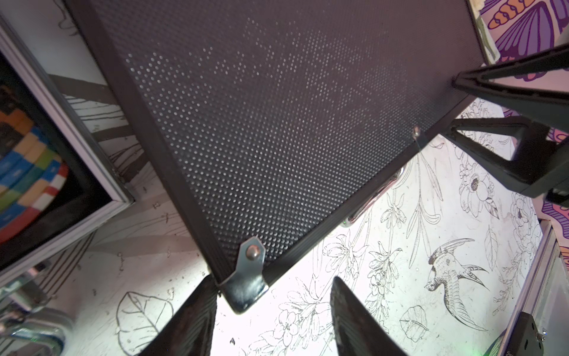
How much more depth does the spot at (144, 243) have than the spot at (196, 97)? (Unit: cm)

3.9 centimetres.

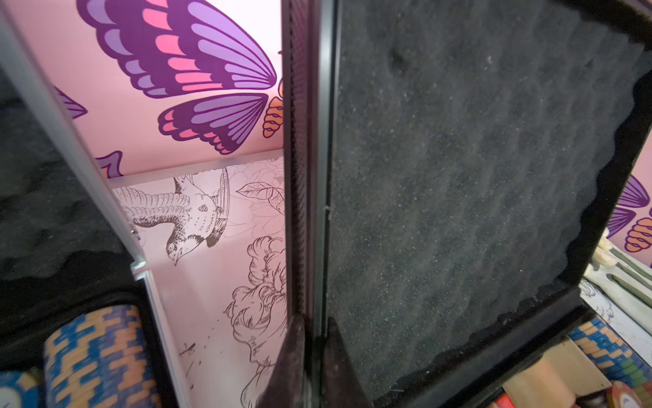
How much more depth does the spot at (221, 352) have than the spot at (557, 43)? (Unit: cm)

5.2 centimetres.

